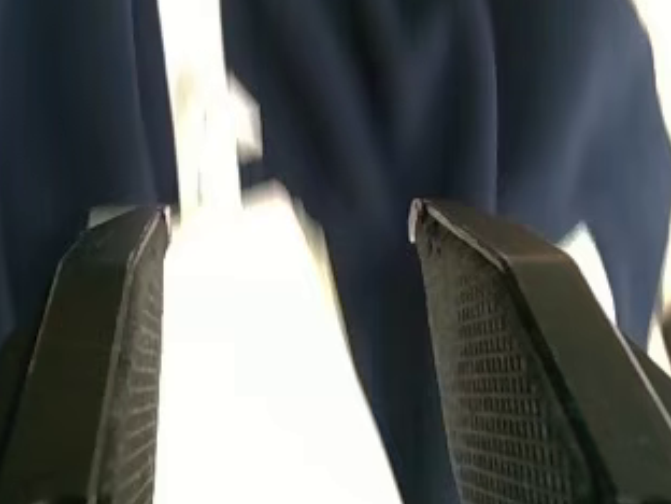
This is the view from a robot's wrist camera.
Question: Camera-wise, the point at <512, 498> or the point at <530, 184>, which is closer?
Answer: the point at <512, 498>

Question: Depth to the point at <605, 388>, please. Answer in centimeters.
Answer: ~6.6 cm

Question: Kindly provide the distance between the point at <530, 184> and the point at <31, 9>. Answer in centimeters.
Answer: ~10.5 cm

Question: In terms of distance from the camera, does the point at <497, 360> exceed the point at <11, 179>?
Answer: nope

